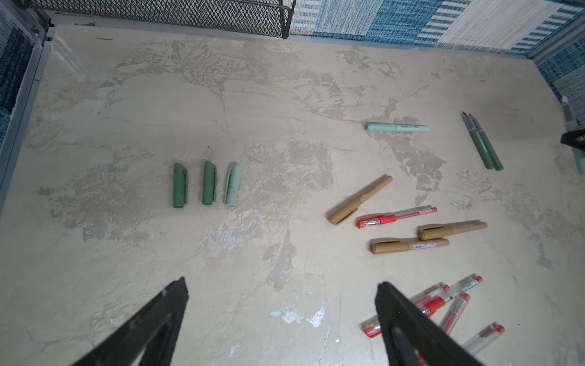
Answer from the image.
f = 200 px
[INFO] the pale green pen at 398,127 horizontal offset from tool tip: right 22.3 centimeters
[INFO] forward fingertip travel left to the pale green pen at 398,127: 31.5 centimeters
